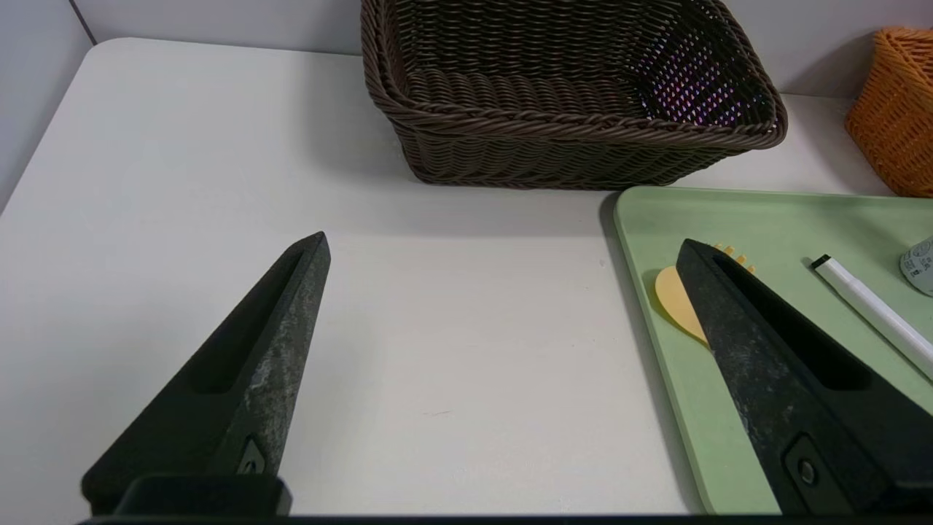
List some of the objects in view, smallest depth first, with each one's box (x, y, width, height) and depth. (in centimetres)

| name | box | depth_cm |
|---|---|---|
| yellow plastic fork | [655, 244, 101, 102] | 33.7 |
| white marker | [811, 255, 122, 126] | 34.7 |
| green tray | [615, 187, 318, 326] | 40.4 |
| dark brown wicker basket | [362, 0, 424, 190] | 44.6 |
| orange wicker basket | [846, 28, 87, 170] | 45.6 |

